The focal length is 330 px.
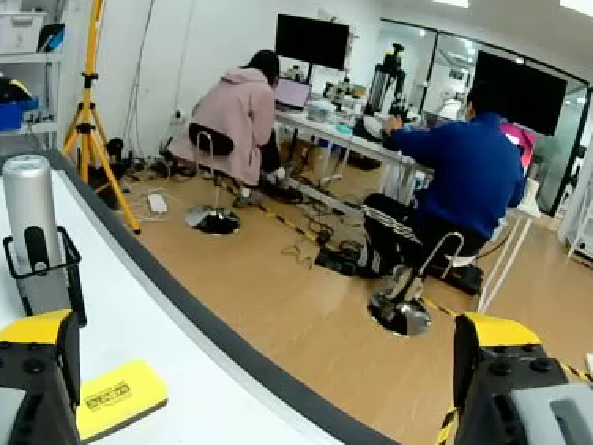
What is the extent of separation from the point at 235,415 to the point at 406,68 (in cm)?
602.2

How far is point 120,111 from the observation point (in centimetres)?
238.5

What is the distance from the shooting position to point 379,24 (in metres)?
5.087

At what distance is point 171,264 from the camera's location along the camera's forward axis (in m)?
1.674

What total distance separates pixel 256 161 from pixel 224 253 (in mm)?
569

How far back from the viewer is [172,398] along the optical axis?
28.3 cm

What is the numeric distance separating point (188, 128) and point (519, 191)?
1795 mm

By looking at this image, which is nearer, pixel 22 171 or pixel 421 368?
pixel 22 171

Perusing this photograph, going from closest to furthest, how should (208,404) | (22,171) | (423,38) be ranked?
(22,171) < (208,404) < (423,38)

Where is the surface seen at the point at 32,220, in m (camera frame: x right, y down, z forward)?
(-0.249, 0.008, 0.244)

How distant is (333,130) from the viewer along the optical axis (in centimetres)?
194.0

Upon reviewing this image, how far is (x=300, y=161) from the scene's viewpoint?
3.150 m

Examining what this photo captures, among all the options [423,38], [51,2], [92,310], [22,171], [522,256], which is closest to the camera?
[22,171]

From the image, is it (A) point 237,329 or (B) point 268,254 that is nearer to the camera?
(A) point 237,329

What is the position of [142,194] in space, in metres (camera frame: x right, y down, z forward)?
(-1.110, -0.178, 2.225)

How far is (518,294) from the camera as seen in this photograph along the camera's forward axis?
211.8 cm

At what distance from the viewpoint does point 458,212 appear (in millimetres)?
1272

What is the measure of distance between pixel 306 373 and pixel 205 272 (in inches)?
29.89

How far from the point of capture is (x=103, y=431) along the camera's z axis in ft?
0.679

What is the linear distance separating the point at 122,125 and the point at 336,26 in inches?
75.91

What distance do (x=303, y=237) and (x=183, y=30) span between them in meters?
2.083

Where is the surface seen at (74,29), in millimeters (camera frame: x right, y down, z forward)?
(-1595, -1350, 1699)

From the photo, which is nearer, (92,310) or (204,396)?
(204,396)
